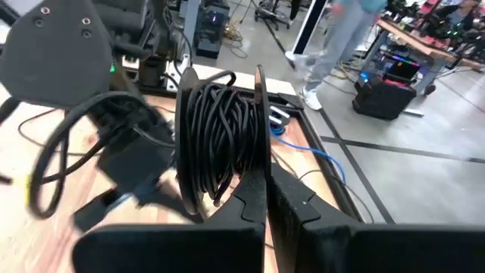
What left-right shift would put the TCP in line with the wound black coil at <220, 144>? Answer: left 0.8 in
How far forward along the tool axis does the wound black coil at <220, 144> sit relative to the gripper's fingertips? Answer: about 0.3 in
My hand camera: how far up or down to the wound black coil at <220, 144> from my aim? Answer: up 0.5 in
